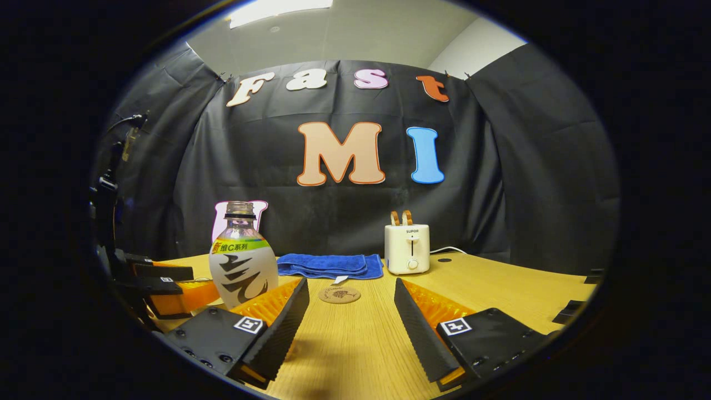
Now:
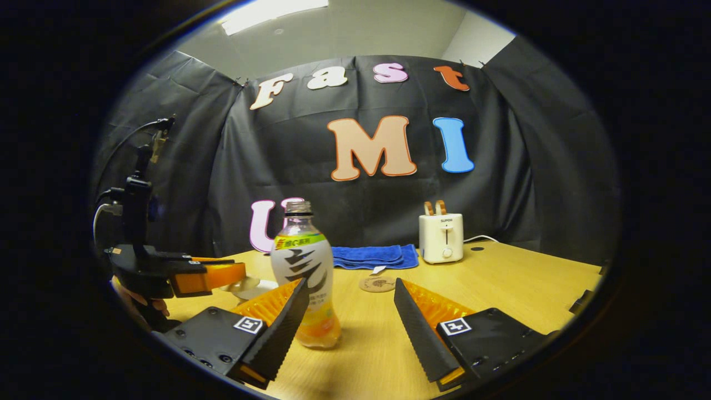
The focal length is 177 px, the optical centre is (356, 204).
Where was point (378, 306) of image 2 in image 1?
[338, 318]
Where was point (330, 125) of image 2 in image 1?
[301, 128]
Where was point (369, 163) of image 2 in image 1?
[337, 169]
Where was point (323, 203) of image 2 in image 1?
[287, 208]
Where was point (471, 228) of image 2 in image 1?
[438, 239]
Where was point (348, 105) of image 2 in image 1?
[323, 108]
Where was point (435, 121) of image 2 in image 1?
[409, 130]
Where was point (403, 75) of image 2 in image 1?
[383, 82]
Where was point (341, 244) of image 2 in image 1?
[304, 251]
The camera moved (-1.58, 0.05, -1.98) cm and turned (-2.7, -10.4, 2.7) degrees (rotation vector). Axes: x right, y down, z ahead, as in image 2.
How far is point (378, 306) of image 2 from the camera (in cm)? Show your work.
Match in image 1: (338, 318)
Lens distortion: too large to triangulate
Depth ≈ 27.5 cm
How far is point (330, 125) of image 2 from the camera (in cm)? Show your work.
Match in image 1: (301, 128)
Lens distortion: too large to triangulate
Depth ≈ 77.7 cm
